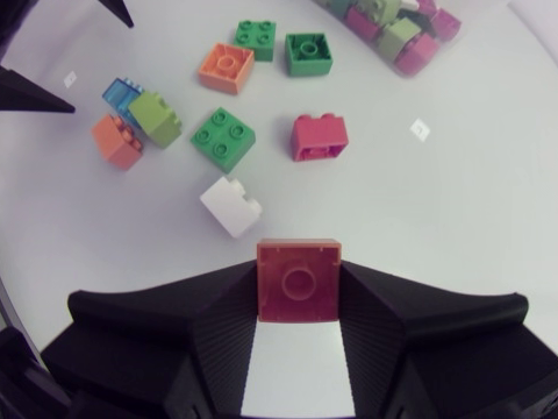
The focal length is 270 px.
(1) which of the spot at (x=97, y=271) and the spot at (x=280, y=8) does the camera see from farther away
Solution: spot at (x=280, y=8)
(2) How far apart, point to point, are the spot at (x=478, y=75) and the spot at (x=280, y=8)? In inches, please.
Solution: 9.0
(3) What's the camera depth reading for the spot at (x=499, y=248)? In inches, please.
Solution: 7.2
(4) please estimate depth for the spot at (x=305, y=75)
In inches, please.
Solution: 7.4
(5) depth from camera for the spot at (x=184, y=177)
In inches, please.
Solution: 7.1
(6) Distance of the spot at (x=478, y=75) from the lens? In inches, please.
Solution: 8.1
